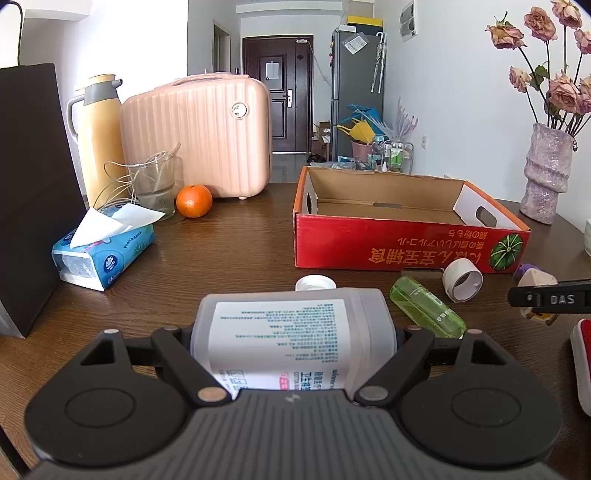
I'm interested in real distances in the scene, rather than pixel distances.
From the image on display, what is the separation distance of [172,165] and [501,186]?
120.2cm

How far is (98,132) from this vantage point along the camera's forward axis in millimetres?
447

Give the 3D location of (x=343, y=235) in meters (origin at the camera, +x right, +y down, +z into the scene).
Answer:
(0.055, -0.013, 0.300)

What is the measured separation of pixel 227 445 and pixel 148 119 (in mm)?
544

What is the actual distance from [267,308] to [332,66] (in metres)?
3.290

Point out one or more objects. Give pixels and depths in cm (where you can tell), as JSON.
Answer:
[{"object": "black bag", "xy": [26, 192]}, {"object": "tissue pack", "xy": [103, 247], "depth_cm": 28.1}, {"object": "thermos", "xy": [98, 133], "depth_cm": 44.7}, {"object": "glass", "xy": [153, 185]}, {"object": "pink suitcase", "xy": [200, 137], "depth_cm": 45.4}, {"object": "white printed label", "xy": [292, 332], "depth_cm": 10.1}]

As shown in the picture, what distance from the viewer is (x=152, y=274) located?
31.7cm

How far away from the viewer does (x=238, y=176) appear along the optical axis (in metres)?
0.497

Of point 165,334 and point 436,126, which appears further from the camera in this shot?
point 436,126

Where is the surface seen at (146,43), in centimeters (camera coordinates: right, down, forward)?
(-148.3, -204.5, 191.8)

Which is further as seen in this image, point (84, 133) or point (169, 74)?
point (169, 74)

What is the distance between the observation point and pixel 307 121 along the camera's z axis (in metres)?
4.360

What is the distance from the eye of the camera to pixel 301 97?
4157 millimetres

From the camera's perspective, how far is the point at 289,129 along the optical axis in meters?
4.454

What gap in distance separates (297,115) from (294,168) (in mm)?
1280

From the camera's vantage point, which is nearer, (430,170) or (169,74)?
(430,170)

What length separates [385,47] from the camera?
2263 millimetres

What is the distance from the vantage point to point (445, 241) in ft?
0.959
